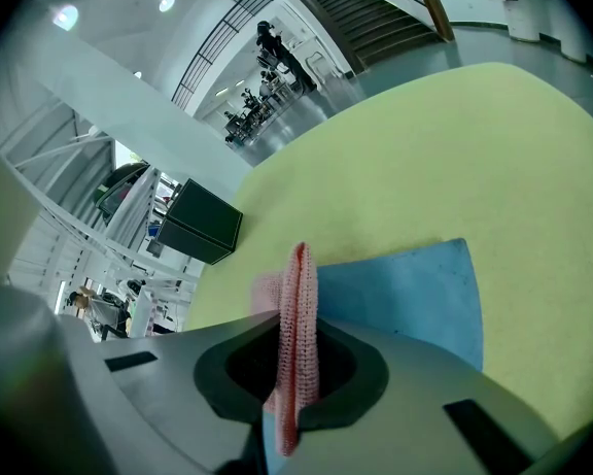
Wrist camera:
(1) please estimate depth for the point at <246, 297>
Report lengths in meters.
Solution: 0.172 m
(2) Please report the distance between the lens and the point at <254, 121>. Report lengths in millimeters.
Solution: 3652 mm
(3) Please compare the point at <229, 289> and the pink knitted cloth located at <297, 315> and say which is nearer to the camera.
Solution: the pink knitted cloth located at <297, 315>
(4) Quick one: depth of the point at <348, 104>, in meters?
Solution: 1.120 m
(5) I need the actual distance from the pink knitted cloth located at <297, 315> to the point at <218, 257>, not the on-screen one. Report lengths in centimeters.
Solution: 21.3 cm
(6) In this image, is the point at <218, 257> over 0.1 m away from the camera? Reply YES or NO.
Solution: YES
